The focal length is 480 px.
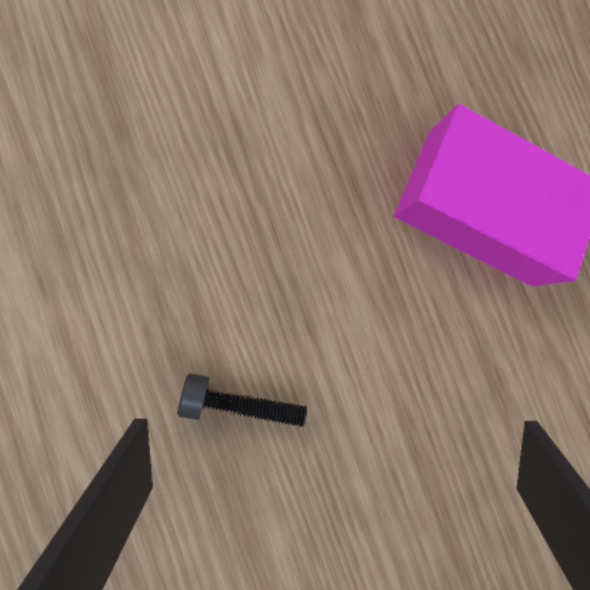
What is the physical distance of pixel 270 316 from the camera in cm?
23.8

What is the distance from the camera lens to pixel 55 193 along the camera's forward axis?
0.23 meters

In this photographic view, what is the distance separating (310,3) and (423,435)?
0.775ft

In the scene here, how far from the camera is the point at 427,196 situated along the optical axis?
0.21 meters

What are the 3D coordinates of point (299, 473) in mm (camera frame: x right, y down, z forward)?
(3, 84, 235)

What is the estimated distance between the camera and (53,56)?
0.23 meters

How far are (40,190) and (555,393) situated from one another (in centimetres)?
27.9

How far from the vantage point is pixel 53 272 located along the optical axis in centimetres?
22.6

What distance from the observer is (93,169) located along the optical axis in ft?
0.76

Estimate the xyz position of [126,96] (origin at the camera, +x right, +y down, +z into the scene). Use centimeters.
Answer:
(-8.2, -9.7, 23.5)

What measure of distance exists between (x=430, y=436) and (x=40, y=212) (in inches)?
8.51

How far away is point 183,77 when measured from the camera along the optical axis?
23.9 cm

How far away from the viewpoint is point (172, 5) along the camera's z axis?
240mm

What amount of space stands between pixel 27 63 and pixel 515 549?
0.34m
